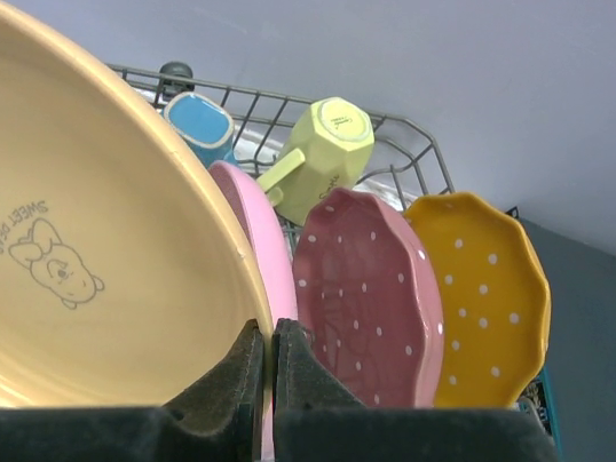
Moving leftward in the image from the yellow mug at pixel [326, 152], is the gripper heading toward or away from the blue mug at pixel [196, 118]?
toward
To shift a digital zoom from framing the blue mug at pixel [196, 118] to framing the yellow mug at pixel [326, 152], which horizontal direction must the view pan in the image, right or left?
right
